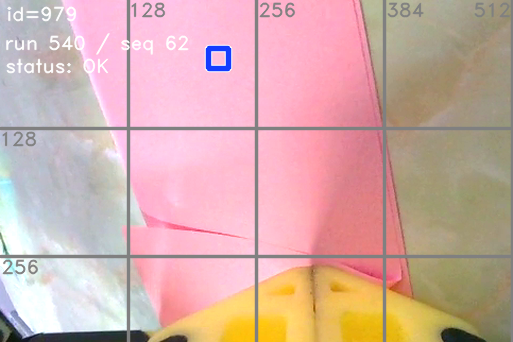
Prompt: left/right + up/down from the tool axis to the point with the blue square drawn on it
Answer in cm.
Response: Left 2.1 cm, up 4.7 cm

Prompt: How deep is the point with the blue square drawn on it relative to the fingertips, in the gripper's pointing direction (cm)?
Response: 1.8 cm

